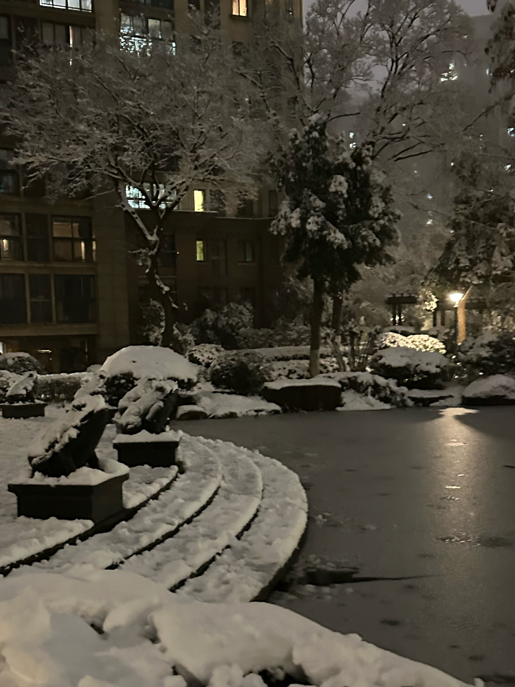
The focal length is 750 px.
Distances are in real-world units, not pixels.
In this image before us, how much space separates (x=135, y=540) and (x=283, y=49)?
31.7 m

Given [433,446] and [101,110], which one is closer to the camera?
[433,446]

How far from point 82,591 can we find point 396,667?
1.18 metres

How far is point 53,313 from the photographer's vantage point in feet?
114

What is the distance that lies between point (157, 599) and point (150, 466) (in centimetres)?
766

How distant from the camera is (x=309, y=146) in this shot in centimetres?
2782

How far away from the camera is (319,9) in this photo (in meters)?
35.4

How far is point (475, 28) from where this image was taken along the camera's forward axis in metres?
39.7

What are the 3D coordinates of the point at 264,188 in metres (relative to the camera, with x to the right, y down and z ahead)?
(0.28, -9.05, 45.39)

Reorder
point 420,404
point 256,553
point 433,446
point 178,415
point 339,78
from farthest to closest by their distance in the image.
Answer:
1. point 339,78
2. point 420,404
3. point 178,415
4. point 433,446
5. point 256,553

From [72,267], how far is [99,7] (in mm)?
12699

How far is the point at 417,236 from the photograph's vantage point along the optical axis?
1976 inches

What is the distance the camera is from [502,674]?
4776 millimetres

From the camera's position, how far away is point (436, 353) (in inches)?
997

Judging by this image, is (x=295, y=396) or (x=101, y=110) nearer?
(x=295, y=396)

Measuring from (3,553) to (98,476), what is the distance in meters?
1.59

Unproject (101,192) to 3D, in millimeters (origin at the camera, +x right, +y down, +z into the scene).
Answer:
(-7126, -6826, 34046)

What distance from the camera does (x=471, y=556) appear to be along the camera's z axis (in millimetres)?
7388

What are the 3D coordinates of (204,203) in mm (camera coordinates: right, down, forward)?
(-3065, -7699, 42389)

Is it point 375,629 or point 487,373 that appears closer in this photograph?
point 375,629

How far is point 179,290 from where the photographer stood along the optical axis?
4051 centimetres

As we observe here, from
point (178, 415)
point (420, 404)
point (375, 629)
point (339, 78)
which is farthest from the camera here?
point (339, 78)

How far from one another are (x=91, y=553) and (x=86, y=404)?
185cm
